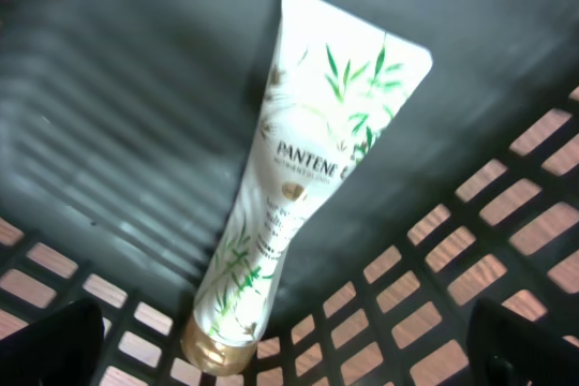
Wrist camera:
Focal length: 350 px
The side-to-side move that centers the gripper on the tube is 3.2 cm to the right.
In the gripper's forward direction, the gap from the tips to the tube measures 9.9 cm.
